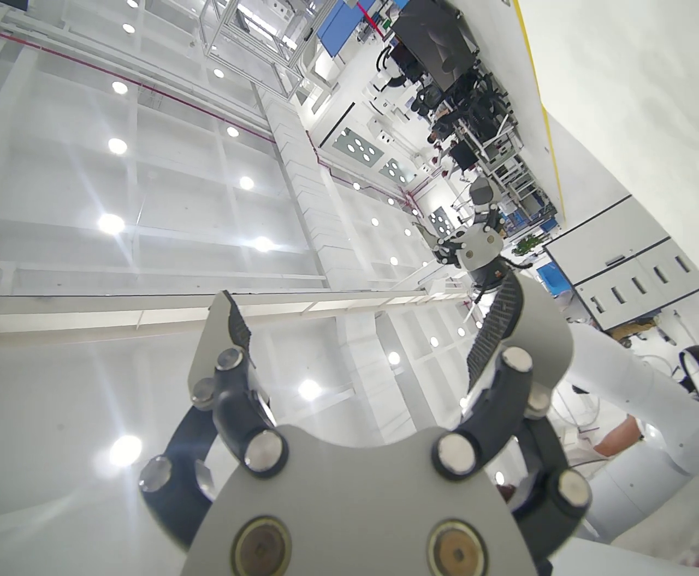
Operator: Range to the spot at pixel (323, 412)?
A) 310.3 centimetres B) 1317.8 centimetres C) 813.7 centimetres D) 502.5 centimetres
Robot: A)
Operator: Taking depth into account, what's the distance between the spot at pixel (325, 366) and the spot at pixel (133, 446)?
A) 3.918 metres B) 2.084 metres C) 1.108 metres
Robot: B)
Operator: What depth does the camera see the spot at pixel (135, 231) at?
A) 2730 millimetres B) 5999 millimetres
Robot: A)
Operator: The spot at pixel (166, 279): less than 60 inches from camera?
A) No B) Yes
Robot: A)
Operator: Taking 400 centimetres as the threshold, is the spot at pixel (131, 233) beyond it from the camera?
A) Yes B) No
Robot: B)
